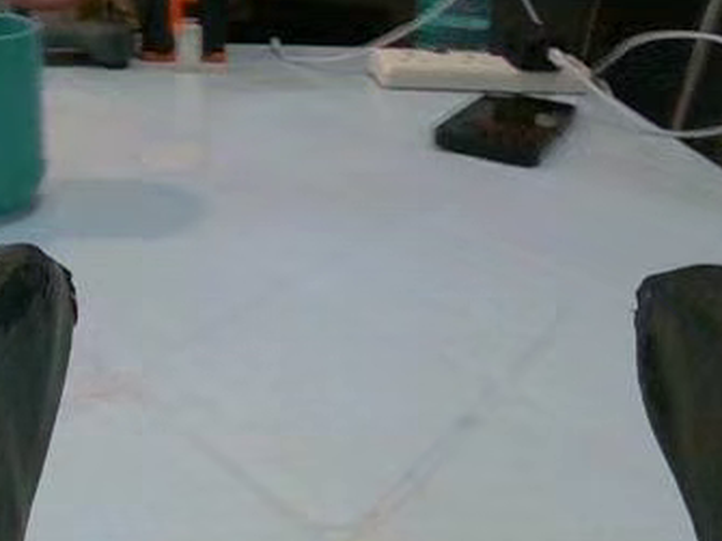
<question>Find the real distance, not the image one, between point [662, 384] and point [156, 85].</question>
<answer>646mm</answer>
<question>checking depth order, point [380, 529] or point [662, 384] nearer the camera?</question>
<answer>point [662, 384]</answer>
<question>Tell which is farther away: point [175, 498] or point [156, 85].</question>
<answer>point [156, 85]</answer>
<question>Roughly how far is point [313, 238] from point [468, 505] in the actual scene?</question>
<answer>198mm</answer>
